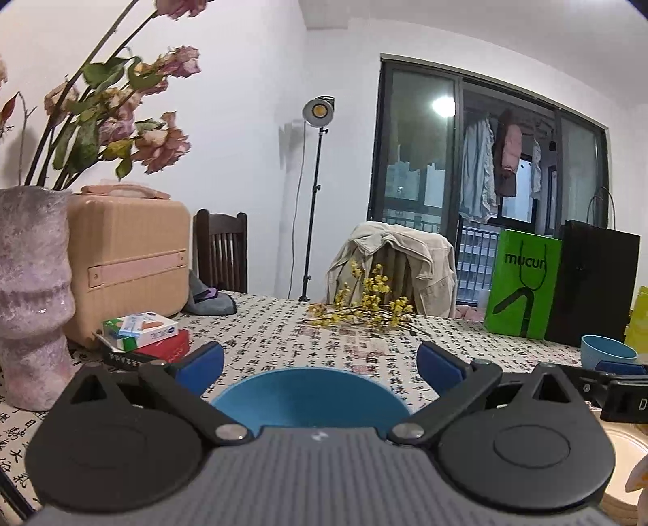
(1) Is the point at [223, 55] at a shallower depth than the point at [375, 76]? Reply YES or NO.
Solution: YES
(2) Now find how far the point at [375, 76] is from the point at [296, 95]. Use a full sentence.
Solution: Going straight from the point at [296, 95] to the point at [375, 76] covers 65 centimetres.
(3) Estimate how far from the lens the point at [439, 196] is. Use a full sentence.
Solution: The z-distance from the camera to the point at [439, 196] is 221 centimetres.
(4) How far back from the point at [211, 139] is the point at [376, 183] along the optical axis? Use a full sentence.
Solution: Compared with the point at [211, 139], the point at [376, 183] is farther from the lens by 119 centimetres.
